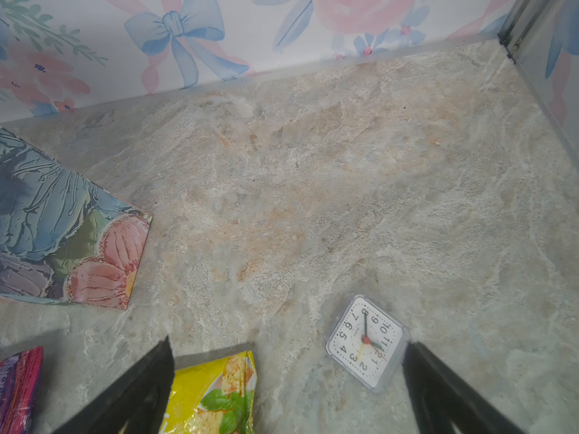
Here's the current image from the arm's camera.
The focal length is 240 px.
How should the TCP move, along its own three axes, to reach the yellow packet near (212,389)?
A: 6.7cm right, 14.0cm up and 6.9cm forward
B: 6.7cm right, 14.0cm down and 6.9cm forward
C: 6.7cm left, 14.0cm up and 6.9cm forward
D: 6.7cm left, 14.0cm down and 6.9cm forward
D
